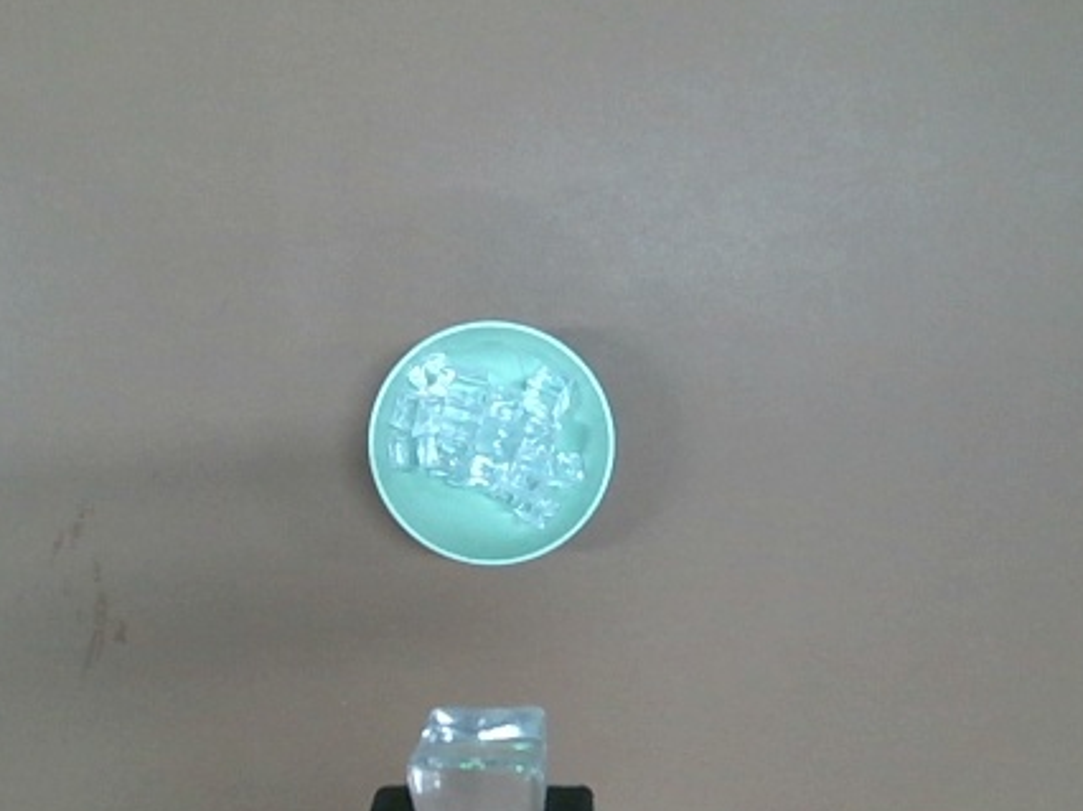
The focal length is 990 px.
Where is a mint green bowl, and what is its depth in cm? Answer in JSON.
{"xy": [458, 522], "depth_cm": 57.0}
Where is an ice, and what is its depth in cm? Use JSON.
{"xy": [476, 771], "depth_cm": 15.8}
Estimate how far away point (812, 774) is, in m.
0.628
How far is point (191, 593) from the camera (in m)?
0.602
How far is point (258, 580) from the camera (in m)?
0.601
